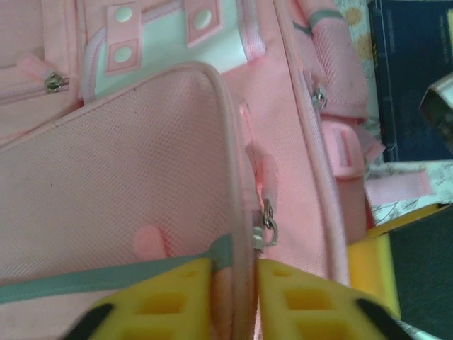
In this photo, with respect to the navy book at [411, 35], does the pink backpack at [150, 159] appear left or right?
left

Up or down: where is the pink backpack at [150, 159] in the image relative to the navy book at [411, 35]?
down

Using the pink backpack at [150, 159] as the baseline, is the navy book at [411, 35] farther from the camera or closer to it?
farther

